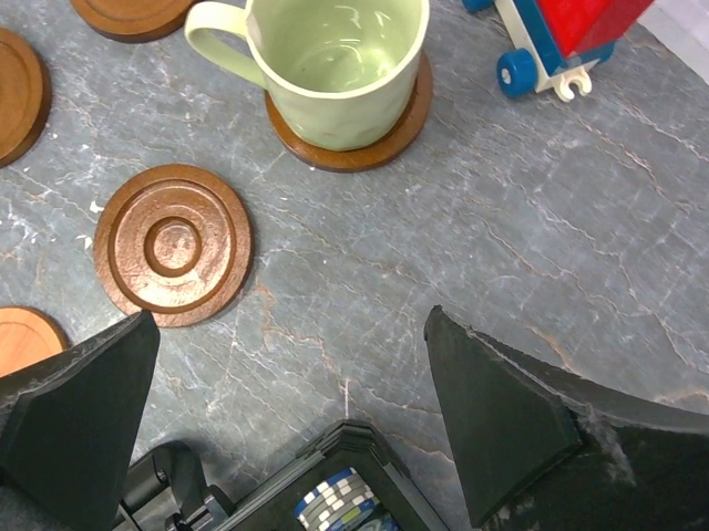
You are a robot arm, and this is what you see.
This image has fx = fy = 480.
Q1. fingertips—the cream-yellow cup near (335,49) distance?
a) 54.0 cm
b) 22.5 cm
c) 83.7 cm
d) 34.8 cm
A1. b) 22.5 cm

